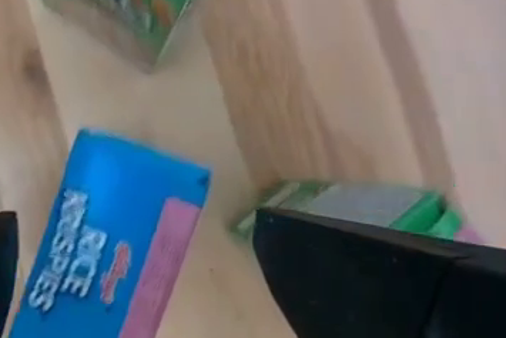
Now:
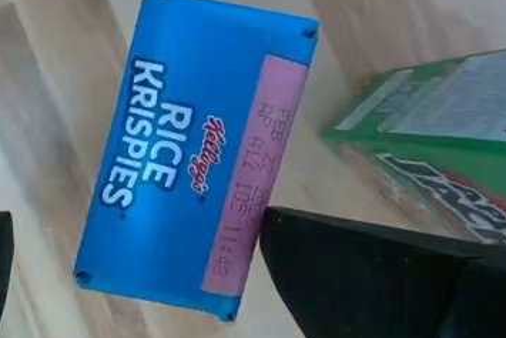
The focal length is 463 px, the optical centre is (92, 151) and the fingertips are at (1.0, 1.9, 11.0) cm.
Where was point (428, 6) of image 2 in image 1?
[324, 127]
